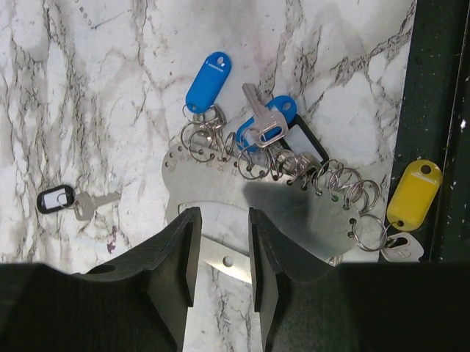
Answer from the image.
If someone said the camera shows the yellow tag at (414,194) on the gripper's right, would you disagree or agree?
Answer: agree
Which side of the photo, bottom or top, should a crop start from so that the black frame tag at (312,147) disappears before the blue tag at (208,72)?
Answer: bottom
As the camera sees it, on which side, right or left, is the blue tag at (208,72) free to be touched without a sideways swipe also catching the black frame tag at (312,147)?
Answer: left
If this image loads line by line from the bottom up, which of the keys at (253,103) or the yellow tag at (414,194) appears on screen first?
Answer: the yellow tag
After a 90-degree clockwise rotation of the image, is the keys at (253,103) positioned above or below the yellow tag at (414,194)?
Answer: above
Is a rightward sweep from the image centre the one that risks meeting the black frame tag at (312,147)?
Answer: yes
